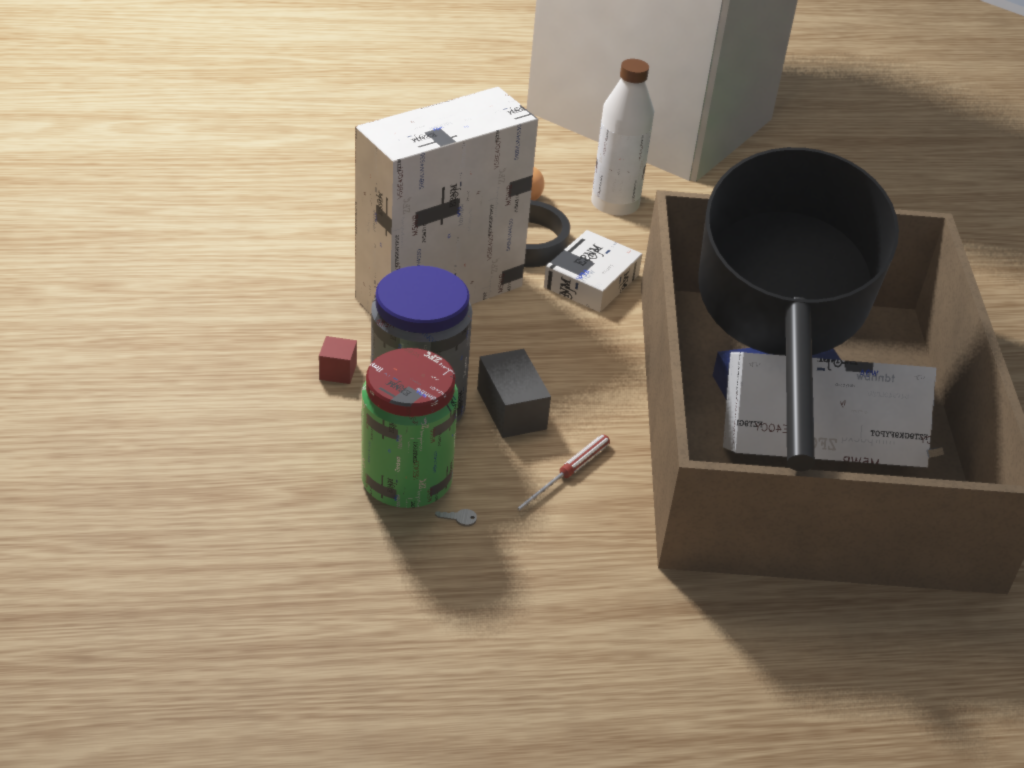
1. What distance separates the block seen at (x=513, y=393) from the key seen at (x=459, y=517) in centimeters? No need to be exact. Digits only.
14
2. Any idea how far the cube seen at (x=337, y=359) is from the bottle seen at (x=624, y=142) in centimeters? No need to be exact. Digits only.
43
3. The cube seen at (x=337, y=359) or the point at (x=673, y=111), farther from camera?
point at (x=673, y=111)
